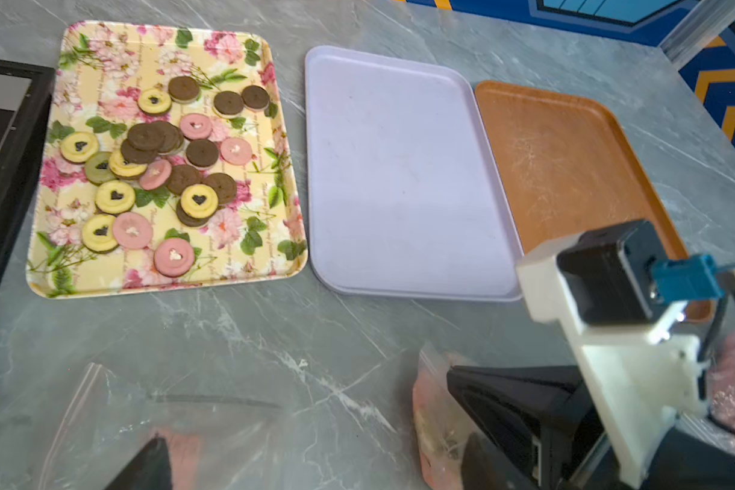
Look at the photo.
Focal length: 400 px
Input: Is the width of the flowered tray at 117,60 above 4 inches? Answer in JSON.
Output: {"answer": true}
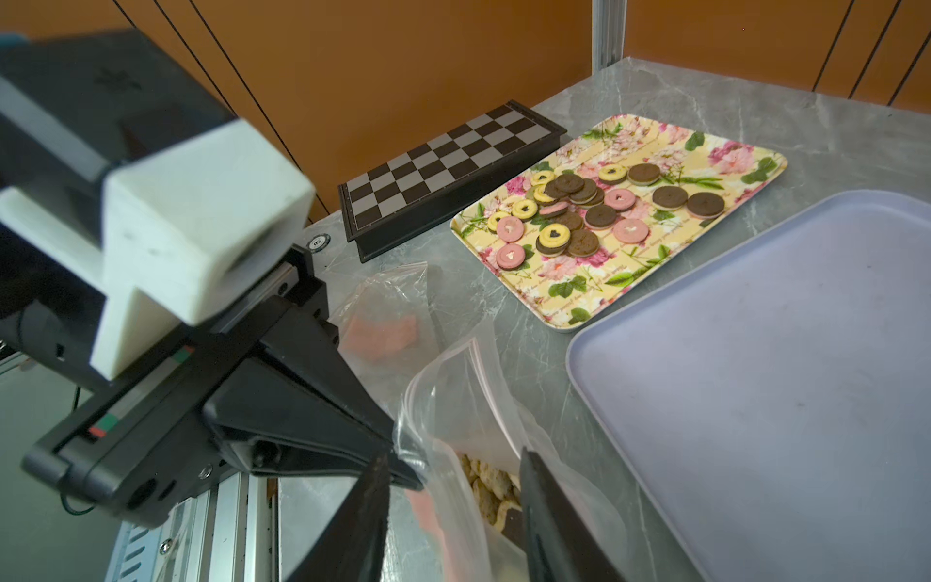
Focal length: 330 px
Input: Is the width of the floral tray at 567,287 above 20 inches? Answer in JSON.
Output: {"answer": false}
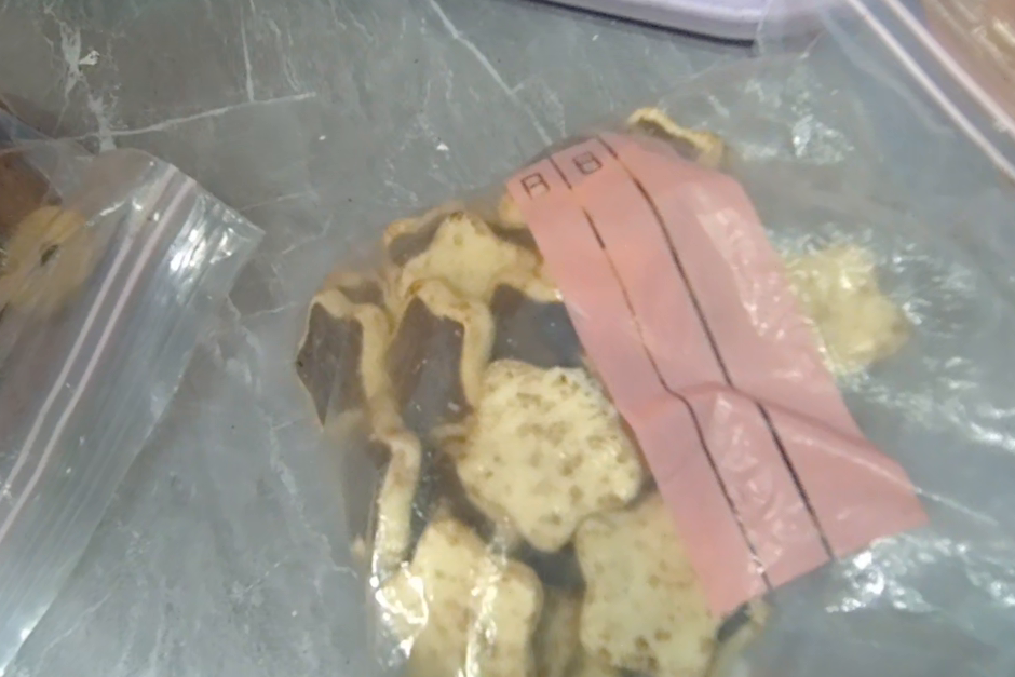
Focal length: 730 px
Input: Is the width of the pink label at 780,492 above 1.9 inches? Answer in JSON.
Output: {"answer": false}
